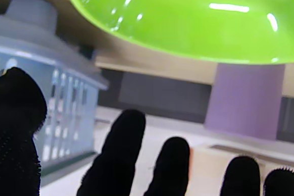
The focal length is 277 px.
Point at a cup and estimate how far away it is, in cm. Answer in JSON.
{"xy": [246, 100], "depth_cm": 26.4}
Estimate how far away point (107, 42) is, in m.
0.426
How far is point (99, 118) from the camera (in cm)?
70.4
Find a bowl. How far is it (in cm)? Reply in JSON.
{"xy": [227, 4], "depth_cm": 19.3}
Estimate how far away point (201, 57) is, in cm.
21.1
